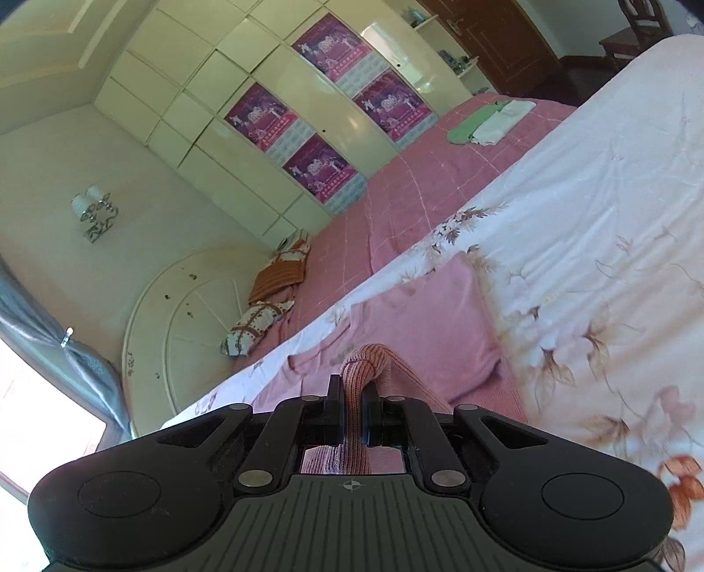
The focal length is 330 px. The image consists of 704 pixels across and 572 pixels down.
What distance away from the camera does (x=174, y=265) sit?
1.71 m

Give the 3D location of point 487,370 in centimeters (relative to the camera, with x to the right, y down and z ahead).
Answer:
(12.1, 6.0, 27.8)

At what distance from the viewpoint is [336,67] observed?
6.103ft

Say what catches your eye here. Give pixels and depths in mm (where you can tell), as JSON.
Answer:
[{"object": "ribbed hem", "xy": [365, 361]}, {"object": "sheet", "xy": [594, 229], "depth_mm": 266}]

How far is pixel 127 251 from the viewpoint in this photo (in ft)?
5.02

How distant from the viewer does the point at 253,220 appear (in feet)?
8.34

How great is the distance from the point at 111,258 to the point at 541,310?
189.4 cm

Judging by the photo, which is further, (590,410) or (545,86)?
(545,86)

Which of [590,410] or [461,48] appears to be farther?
[461,48]

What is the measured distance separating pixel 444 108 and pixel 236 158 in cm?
160.1

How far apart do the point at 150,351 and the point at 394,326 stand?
4.384 feet

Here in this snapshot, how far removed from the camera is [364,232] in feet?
5.14

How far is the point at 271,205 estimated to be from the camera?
2481mm

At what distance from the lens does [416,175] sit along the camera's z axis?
1.39m

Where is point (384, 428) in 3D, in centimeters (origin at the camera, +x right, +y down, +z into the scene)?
(0.9, 3.7, 9.3)

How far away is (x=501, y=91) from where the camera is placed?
2.23 metres

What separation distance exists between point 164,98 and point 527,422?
2.81 metres

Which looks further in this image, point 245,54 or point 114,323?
point 245,54
